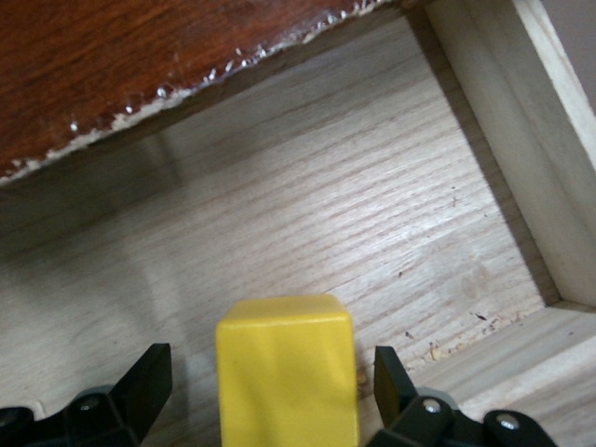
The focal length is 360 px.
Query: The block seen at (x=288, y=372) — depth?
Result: 12.5 cm
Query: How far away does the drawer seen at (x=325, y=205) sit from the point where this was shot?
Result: 17.7 cm
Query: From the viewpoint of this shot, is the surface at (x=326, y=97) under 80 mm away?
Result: no
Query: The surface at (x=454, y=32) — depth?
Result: 16.7 cm
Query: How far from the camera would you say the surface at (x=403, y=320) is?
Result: 17.7 cm
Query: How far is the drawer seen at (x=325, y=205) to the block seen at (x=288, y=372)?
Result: 8.2 cm
